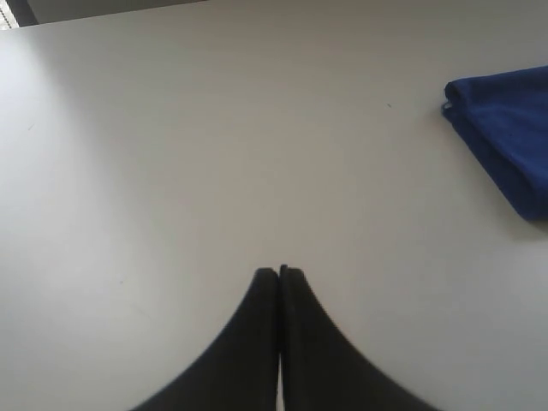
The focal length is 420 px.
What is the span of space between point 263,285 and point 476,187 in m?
0.242

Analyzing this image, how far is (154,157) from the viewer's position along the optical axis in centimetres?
35.7

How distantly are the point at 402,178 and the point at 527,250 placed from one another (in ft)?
0.301

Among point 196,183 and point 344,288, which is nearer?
point 344,288

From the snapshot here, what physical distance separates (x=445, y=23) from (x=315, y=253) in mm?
381

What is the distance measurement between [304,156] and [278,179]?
0.034 m

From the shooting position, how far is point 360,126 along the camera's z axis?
1.195 ft

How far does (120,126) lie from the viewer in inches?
15.73

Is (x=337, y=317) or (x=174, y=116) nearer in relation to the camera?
(x=337, y=317)

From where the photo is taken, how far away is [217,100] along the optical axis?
0.421 m

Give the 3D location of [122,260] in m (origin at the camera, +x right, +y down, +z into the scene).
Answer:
(-0.097, 0.048, 0.275)

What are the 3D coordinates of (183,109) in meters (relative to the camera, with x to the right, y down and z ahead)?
(-0.087, -0.076, 0.414)

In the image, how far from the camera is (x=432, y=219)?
0.279m

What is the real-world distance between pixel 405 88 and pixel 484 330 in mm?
250

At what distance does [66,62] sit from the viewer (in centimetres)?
52.0

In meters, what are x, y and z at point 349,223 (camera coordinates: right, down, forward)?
(0.052, 0.024, 0.282)

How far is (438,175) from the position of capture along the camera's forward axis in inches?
12.19

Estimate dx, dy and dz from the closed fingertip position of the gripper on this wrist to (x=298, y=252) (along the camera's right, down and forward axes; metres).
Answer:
(0.015, 0.010, 0.148)

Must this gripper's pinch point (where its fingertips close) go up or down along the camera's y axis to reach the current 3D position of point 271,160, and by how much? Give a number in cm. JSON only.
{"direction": "up", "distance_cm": 5.3}

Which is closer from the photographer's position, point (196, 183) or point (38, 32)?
point (196, 183)

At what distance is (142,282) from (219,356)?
201 mm

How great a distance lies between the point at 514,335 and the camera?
21.6cm

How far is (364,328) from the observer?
22.5cm

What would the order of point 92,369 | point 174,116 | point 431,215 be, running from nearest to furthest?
point 92,369
point 431,215
point 174,116

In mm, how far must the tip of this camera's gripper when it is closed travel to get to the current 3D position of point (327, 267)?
142

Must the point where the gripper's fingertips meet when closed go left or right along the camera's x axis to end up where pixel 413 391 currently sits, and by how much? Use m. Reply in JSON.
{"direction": "right", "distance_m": 0.065}

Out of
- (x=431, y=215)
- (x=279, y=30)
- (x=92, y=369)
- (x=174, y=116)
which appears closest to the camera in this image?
(x=92, y=369)
